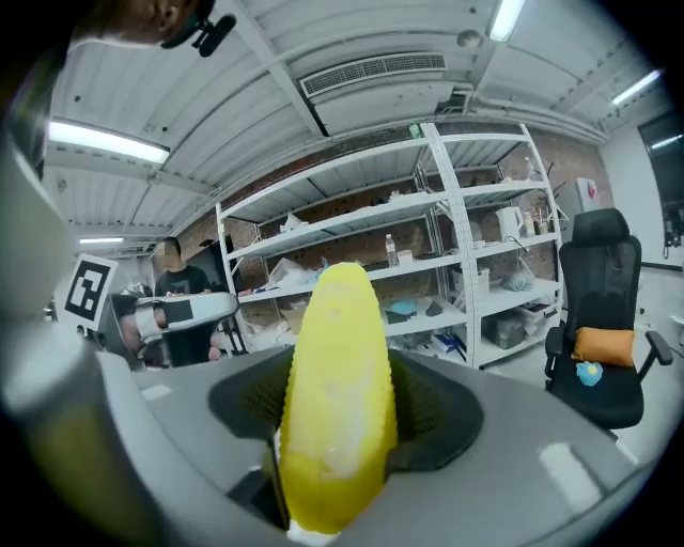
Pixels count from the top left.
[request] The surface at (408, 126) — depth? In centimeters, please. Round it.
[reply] It's roughly 133 centimeters from the lens.
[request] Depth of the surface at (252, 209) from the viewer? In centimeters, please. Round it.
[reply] That's 140 centimeters.
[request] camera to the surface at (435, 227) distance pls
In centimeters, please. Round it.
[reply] I'd estimate 137 centimeters.
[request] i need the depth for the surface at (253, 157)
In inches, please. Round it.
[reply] Approximately 70 inches.
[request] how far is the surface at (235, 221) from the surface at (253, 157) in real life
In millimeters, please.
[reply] About 942 millimeters, straight-line.
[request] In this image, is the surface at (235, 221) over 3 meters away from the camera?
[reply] No.
